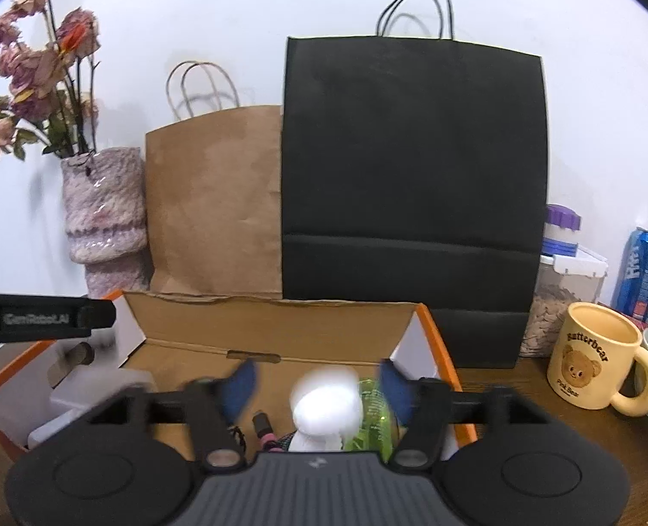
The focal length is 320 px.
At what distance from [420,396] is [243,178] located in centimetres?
31.3

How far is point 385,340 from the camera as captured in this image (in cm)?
29.6

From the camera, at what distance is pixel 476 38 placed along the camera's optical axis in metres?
0.299

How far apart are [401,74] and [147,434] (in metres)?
0.302

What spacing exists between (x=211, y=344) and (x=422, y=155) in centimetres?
28.3

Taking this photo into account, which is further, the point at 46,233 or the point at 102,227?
the point at 46,233

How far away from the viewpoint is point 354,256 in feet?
0.962

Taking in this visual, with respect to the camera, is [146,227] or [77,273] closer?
[146,227]

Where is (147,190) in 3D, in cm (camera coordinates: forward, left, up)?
(38.6, 24.2, 10.5)

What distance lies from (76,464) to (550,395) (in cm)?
35.1

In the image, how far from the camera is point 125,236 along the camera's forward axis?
0.361 meters

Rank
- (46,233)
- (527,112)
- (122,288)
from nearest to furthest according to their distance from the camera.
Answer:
1. (527,112)
2. (122,288)
3. (46,233)

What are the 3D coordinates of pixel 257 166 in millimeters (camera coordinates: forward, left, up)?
(339, 73, 108)

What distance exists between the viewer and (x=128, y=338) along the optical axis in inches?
11.93

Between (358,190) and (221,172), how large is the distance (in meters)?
0.165

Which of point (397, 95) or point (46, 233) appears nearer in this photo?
point (397, 95)

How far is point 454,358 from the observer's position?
0.298m

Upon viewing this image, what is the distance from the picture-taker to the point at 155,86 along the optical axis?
1.251 feet

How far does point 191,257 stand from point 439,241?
28.4 centimetres

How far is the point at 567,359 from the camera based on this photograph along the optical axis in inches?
9.04

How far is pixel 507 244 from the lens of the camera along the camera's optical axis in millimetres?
261

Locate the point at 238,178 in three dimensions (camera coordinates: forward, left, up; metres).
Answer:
(0.341, 0.095, 0.095)

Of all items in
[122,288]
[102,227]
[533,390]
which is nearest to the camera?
[533,390]
